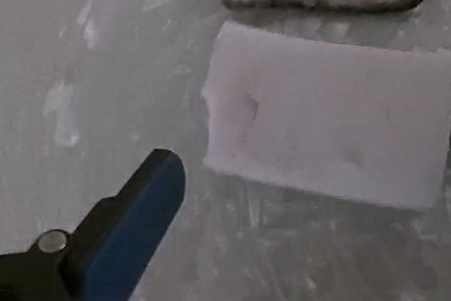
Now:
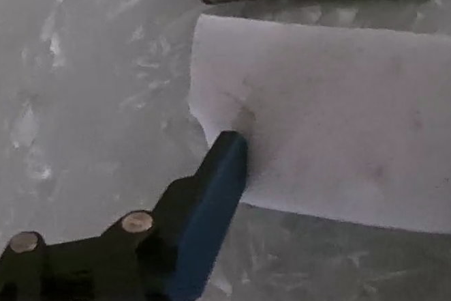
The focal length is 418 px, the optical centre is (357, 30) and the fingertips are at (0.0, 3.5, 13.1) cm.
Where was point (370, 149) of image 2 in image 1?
[349, 139]
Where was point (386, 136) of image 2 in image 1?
[363, 130]
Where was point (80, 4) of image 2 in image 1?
out of view
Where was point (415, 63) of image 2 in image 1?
[389, 74]
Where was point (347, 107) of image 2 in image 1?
[336, 99]
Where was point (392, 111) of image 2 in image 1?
[370, 105]
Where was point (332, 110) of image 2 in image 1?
[323, 101]
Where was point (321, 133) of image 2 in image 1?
[314, 119]
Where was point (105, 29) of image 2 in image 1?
[138, 19]
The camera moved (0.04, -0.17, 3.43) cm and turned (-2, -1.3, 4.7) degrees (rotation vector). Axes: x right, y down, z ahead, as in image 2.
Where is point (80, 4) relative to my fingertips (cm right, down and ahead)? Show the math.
In image 1: out of view, so can't triangulate
Depth ≈ 14.8 cm
Right of the camera ≈ -11.7 cm
Down from the camera ≈ -1.1 cm
Offset = (right, down, depth) - fingertips = (-11.7, -1.1, 14.8) - (0.0, 3.5, 13.1) = (-11.7, -4.6, 1.7) cm
Between the fingers? no
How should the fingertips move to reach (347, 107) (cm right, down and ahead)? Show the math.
In image 1: (336, 99)
Lens distortion: small
With the camera's turn undone = (336, 99) rotated by (2, 1.3, -4.7) degrees = (351, 85)
Disparity in y = 85 - 107 = -22 px
Pixels from centre = 85 - 30 = 55 px
Depth = (focal length · move down - pixels from centre · move ahead) / disparity = (418 · (-0.17) - 55 · 3.43) / (-22) = (-71.06 - 188.65) / (-22) = -259.71 / (-22) = 11.8 cm
Right of the camera = (x - centre x) · depth / focal length = (347 - 357) · 11.8 / 418 = -0.3 cm
Down from the camera = (y - centre y) · depth / focal length = (107 - 30) · 11.8 / 418 = 2.2 cm
Offset = (right, down, depth) - fingertips = (-0.3, 2.2, 11.8) - (0.0, 3.5, 13.1) = (-0.3, -1.3, -1.3) cm
Between the fingers? maybe
